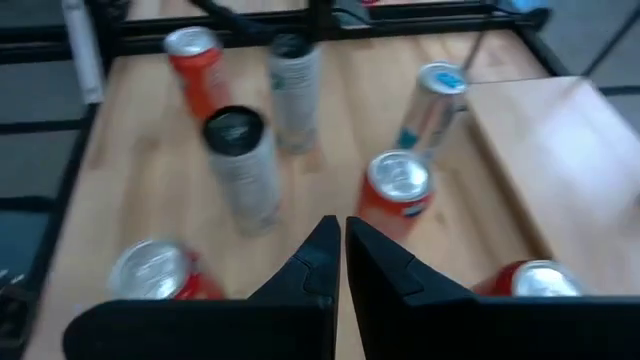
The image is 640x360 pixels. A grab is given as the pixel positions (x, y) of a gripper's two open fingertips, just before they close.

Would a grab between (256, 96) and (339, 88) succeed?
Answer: No

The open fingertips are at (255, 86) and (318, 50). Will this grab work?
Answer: Yes

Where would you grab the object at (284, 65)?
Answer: [[263, 70], [325, 71]]

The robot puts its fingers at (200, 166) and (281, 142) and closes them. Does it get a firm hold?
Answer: Yes

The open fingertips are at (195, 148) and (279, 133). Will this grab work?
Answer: Yes

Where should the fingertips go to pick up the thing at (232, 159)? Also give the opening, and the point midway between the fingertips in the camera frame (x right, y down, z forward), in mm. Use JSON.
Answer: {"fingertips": [[196, 163], [283, 141]], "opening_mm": 77, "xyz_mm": [-67, -22, 286]}

